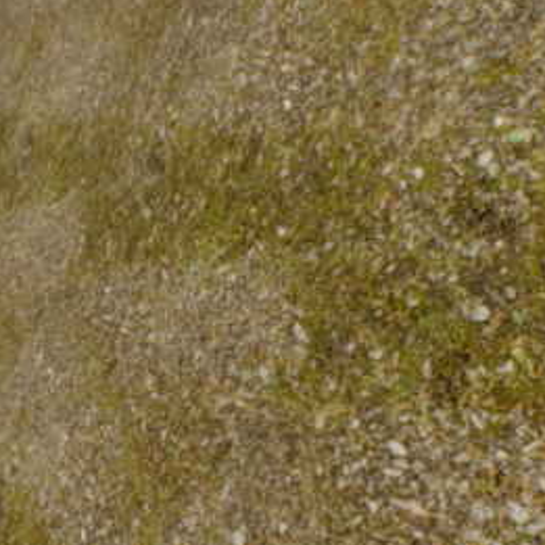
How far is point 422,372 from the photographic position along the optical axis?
10.1 feet

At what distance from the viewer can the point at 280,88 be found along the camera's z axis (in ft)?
15.3

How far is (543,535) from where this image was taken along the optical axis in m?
2.47

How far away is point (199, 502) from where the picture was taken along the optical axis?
3.54 meters

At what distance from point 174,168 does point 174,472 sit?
2.48 meters

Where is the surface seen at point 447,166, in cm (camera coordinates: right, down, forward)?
(80, -47, 351)

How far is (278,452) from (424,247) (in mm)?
1218

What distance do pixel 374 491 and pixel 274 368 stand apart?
0.95 m

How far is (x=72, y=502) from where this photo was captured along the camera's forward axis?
4361 millimetres

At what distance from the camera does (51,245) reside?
6357 millimetres

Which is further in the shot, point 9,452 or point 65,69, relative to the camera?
point 65,69

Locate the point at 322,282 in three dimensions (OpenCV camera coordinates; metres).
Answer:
(0.24, 0.09, 3.71)

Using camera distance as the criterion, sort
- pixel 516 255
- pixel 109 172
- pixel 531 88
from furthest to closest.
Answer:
pixel 109 172 > pixel 531 88 > pixel 516 255

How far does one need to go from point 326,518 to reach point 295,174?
2.12 meters

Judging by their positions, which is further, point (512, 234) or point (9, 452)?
point (9, 452)

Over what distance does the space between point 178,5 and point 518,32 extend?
3.60m

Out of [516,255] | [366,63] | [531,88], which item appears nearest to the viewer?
[516,255]

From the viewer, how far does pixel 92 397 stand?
4.77 m

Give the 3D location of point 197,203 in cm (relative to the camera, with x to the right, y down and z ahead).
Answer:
(-56, -46, 485)

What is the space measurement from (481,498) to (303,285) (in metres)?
1.53

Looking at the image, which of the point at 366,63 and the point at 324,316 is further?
the point at 366,63

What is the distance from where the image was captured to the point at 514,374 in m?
2.82

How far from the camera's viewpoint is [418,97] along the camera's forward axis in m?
3.82
